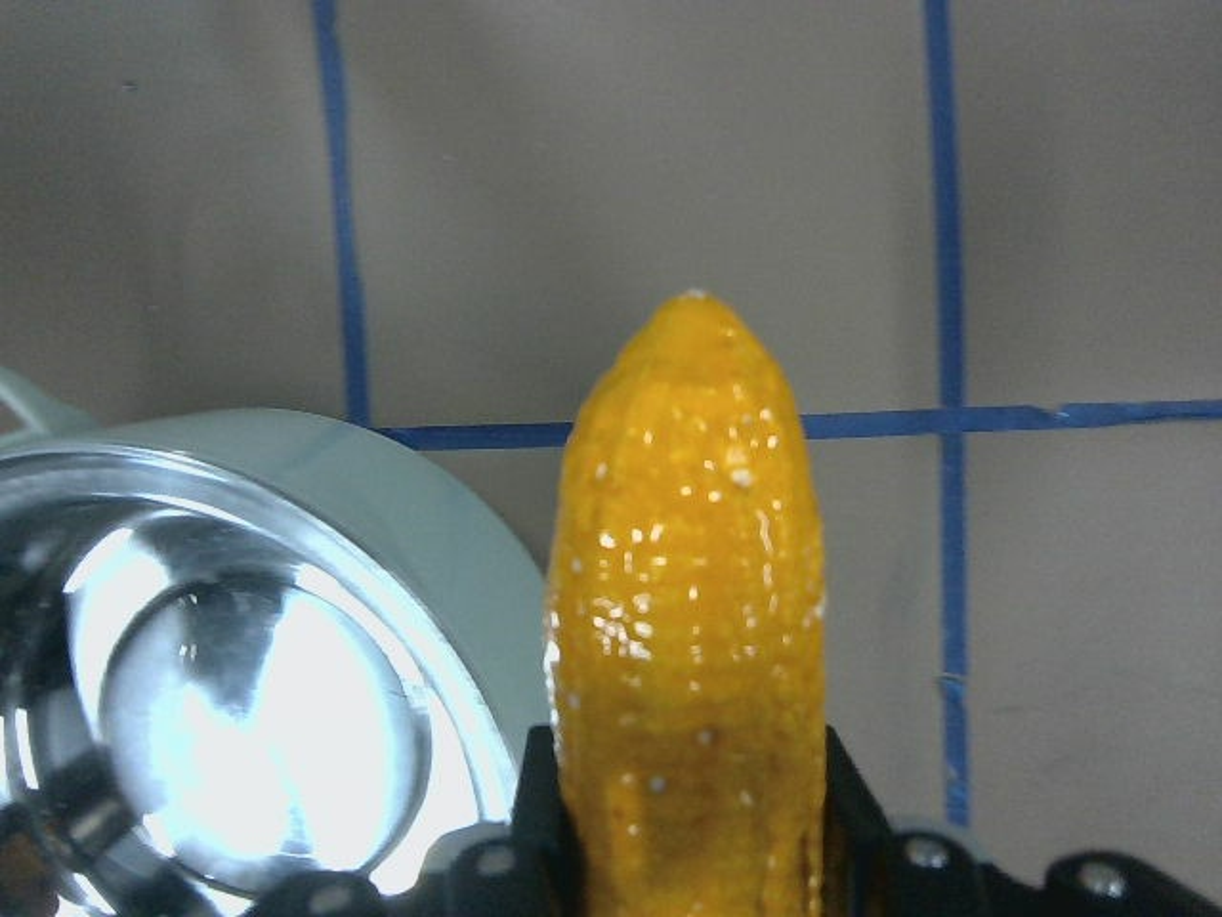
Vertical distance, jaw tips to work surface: 20.0 cm.
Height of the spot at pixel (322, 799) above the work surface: 6.2 cm.
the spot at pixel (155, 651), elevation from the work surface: 6.7 cm.
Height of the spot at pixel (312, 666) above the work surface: 6.2 cm.
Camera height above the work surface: 35.4 cm.
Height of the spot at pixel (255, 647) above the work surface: 6.3 cm.
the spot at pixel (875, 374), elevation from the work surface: 0.0 cm.
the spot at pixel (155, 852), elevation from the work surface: 7.4 cm.
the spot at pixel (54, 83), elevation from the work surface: 0.0 cm.
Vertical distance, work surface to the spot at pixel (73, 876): 9.4 cm.
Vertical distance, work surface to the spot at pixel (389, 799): 6.2 cm.
